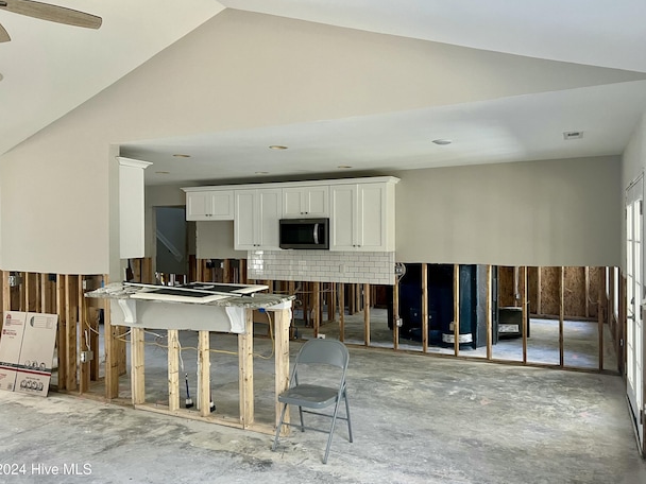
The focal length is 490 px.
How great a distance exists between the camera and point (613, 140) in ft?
14.2

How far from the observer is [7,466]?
328cm

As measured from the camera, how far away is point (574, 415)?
4122mm

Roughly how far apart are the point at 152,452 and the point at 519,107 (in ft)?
11.1

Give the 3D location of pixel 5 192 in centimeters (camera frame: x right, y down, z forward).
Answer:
(-324, -51, 505)

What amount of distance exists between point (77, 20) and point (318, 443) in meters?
3.07

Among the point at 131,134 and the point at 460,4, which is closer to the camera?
the point at 460,4

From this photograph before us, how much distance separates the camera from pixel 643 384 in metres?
3.30

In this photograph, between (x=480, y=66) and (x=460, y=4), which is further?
(x=480, y=66)

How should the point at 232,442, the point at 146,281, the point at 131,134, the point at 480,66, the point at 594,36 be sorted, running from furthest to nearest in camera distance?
the point at 146,281, the point at 131,134, the point at 232,442, the point at 480,66, the point at 594,36

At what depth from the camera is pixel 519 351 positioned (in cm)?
628

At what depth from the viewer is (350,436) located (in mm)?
3606

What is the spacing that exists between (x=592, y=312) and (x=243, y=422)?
265 inches

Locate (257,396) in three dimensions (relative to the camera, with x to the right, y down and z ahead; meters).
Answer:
(-0.61, 1.44, 4.61)

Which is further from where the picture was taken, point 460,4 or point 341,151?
point 341,151

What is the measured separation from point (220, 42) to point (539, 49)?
2.38 metres

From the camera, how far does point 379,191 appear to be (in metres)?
6.05

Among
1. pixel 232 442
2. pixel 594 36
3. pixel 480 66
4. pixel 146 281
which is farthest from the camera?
pixel 146 281

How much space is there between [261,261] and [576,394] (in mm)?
4272

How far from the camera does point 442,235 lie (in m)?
6.14

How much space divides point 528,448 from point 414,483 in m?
1.01

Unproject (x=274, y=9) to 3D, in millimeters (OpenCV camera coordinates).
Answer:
(-327, -1579, 3336)

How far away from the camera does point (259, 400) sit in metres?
4.50
